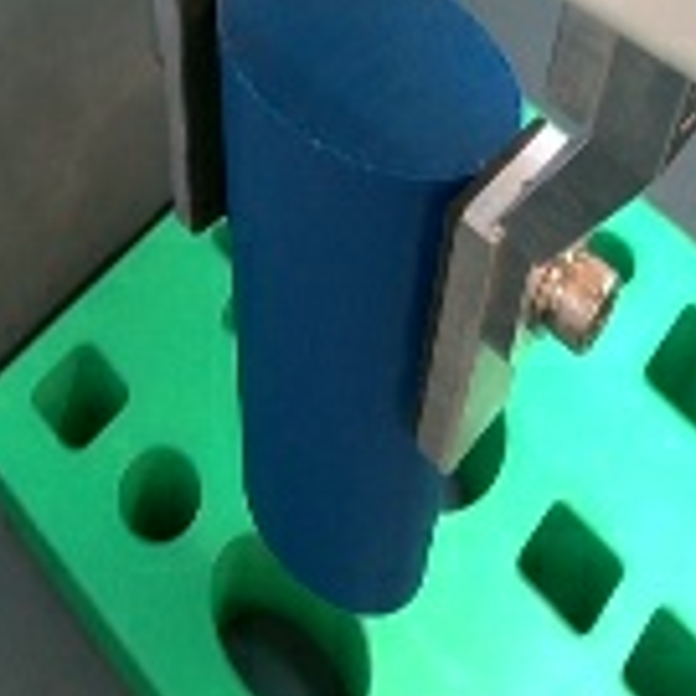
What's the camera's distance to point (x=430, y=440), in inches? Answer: 5.7 in or so.
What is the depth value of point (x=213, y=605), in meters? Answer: About 0.250 m.
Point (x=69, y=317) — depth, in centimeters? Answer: I'd say 27.8 cm.
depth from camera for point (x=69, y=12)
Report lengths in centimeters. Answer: It's about 32.7 cm away.
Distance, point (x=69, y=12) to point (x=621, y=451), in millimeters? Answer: ~245 mm
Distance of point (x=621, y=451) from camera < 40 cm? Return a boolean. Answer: true
